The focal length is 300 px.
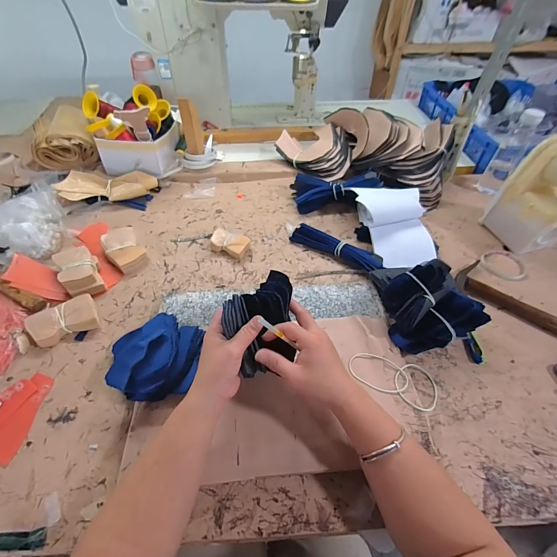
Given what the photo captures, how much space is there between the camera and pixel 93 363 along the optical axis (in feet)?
1.56

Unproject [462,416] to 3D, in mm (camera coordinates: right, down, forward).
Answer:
(266, 200, 433)

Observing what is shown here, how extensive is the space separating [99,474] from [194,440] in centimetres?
15.6

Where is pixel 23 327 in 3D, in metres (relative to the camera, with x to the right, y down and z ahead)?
(-0.423, 0.080, 0.497)

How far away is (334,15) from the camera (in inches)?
31.96

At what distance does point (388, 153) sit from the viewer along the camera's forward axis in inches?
29.45

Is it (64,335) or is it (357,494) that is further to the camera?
(64,335)

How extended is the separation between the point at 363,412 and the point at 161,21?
1.02m

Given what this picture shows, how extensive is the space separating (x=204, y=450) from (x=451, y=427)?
13.36 inches

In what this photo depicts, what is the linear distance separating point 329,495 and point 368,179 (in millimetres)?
618

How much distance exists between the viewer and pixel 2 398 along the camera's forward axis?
1.440 feet

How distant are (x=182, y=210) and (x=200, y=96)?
40.4cm

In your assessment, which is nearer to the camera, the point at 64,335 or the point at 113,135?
the point at 64,335

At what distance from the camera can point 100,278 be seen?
56.9 cm

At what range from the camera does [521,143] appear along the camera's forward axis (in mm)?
734

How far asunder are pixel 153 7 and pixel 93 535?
3.499 feet

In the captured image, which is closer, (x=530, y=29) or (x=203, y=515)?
(x=203, y=515)

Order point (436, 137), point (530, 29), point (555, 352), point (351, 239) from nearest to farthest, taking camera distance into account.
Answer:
1. point (555, 352)
2. point (351, 239)
3. point (436, 137)
4. point (530, 29)

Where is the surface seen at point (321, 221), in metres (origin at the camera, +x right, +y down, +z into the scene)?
(0.103, -0.137, 0.717)

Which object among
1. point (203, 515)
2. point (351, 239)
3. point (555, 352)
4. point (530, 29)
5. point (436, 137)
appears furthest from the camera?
point (530, 29)

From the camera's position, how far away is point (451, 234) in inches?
27.12

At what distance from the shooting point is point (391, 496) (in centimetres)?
32.2

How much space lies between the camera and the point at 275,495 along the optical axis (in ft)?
1.21
